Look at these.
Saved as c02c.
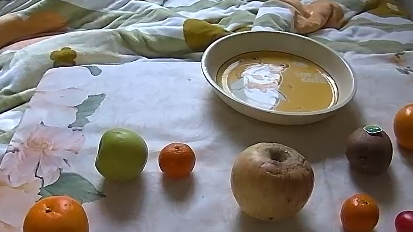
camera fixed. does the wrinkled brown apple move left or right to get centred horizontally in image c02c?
Left
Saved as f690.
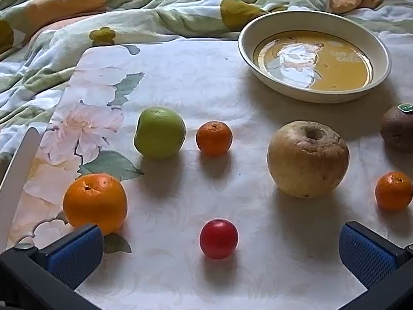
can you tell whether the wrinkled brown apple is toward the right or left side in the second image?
Right
